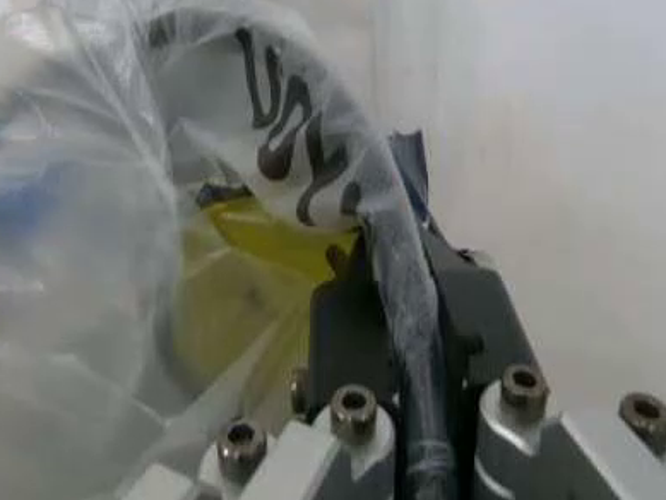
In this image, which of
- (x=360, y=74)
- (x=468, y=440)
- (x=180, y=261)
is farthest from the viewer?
(x=360, y=74)

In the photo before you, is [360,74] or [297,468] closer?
[297,468]

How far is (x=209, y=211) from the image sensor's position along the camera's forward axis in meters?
0.147

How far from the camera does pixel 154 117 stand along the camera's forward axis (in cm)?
14.8

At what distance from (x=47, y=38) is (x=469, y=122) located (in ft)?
0.915

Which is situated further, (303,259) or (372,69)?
(372,69)

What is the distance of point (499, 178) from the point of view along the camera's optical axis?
381 millimetres

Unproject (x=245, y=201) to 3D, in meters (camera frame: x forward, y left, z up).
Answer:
(0.144, 0.023, 0.009)

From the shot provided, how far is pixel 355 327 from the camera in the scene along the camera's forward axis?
10.5 cm

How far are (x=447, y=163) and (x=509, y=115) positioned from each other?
4.7 cm

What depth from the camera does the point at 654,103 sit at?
34.2 centimetres

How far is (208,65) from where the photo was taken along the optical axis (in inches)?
5.54

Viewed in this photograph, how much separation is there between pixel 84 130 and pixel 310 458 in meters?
0.114

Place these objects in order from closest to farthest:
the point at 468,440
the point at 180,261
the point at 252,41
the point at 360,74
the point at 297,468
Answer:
the point at 297,468 < the point at 468,440 < the point at 252,41 < the point at 180,261 < the point at 360,74

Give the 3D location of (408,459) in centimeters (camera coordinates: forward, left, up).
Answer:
(9.7, -1.3, -2.7)

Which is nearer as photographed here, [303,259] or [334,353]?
[334,353]

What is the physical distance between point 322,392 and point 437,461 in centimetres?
2.3

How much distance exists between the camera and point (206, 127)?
0.144 metres

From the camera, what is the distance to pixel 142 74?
0.484ft

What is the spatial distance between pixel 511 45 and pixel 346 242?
26.1 cm

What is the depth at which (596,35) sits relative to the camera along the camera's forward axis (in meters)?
0.336

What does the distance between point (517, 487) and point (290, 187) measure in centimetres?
7.2

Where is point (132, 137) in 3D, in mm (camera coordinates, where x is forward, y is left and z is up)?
(151, 55, 23)
